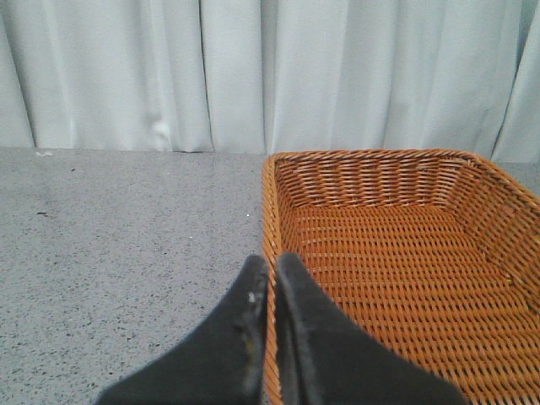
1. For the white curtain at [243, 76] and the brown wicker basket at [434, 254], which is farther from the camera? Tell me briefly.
The white curtain sits farther back.
